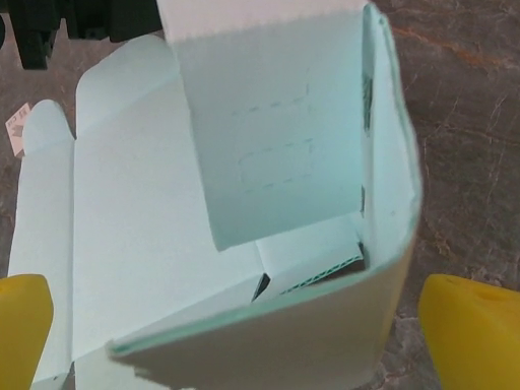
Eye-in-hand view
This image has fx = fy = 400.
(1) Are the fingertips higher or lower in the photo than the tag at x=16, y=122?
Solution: lower
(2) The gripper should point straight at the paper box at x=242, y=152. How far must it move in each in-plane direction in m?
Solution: 0.002 to the right, then 0.029 up
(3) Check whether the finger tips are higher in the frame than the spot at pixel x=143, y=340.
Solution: yes
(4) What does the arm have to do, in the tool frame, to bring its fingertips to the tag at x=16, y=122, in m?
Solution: 0.205 to the left, then 0.071 down, then 0.275 forward
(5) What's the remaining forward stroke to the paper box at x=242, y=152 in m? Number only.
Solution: 0.016
